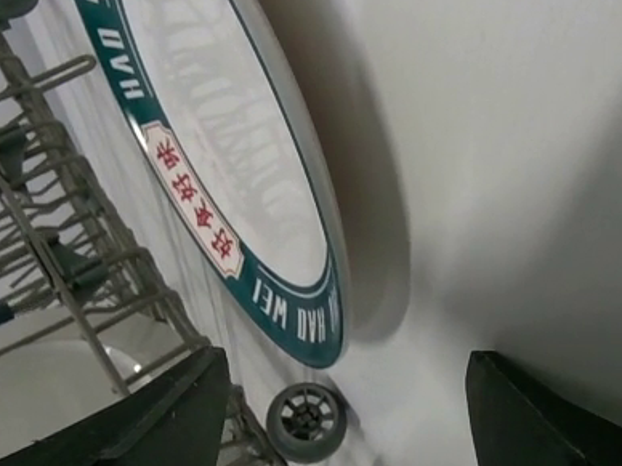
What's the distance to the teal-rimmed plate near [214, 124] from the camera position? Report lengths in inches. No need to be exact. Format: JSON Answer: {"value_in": 9}
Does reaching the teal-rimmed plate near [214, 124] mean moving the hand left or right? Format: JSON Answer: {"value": "left"}
